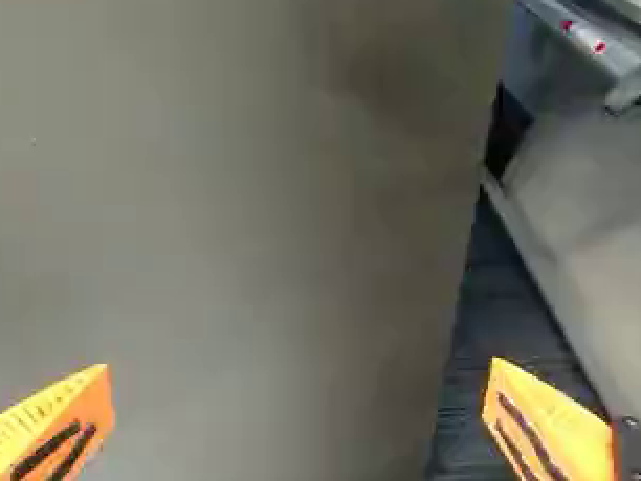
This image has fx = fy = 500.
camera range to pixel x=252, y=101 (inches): 13.1
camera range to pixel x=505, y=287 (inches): 53.8
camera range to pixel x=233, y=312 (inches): 17.0
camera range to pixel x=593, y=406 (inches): 43.2
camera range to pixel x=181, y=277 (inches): 15.0
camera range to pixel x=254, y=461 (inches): 23.1
